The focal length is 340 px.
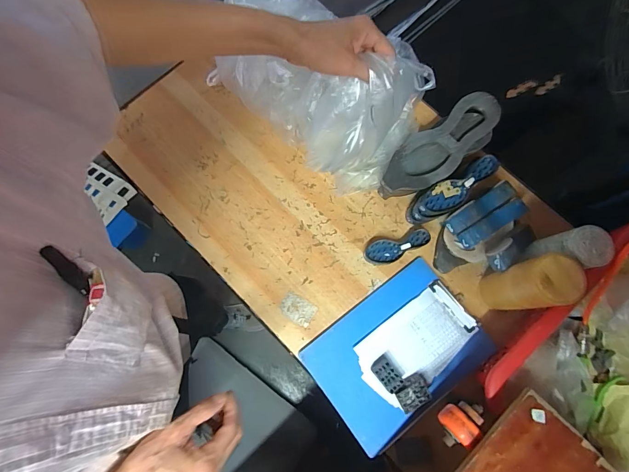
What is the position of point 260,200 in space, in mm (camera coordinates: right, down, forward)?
(-119, -77, 746)

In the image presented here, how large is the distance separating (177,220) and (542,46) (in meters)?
1.526

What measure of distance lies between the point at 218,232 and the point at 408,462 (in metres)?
0.575

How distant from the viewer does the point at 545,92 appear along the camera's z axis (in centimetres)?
128.5

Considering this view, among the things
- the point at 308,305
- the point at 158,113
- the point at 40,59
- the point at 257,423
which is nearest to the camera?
the point at 40,59

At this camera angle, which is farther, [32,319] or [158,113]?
[158,113]

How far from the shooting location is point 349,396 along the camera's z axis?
649 millimetres

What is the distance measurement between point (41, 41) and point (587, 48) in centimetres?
168.2

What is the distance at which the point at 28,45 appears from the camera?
0.269m

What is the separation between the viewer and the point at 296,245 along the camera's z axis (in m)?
0.723

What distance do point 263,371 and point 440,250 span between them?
36.82 inches

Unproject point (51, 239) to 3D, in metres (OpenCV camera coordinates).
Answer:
(-0.202, 0.003, 0.263)

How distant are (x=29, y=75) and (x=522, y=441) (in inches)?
25.76

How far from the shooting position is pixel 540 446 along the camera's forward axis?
445 millimetres

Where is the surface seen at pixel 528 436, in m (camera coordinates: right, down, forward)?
(0.281, 0.263, 0.448)

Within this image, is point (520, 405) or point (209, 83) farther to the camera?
point (209, 83)

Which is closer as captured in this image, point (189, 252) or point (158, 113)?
point (158, 113)

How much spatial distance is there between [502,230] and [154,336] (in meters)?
0.633

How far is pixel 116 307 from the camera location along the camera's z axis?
29.8 cm

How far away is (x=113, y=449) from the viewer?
0.970 ft

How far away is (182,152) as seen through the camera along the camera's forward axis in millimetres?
769

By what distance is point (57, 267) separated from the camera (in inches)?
10.66

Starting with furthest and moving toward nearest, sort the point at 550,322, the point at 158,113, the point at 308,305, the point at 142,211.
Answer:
the point at 142,211 → the point at 158,113 → the point at 308,305 → the point at 550,322
